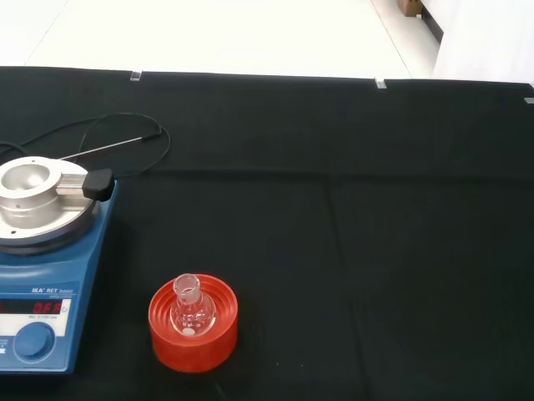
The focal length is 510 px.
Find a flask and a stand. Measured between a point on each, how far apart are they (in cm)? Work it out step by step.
Flask: pixel (192, 307), depth ≈ 52.9 cm
Stand: pixel (193, 356), depth ≈ 52.2 cm
Difference across the image ≈ 4.8 cm
Depth difference = 52.9 − 52.2 = 0.7 cm
Straight-line distance = √(difference across the image² + depth difference²) = √(4.8² + 0.7²) = 4.9 cm
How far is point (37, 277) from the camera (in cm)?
54.9
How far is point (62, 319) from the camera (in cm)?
52.9
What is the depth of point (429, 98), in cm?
100.9
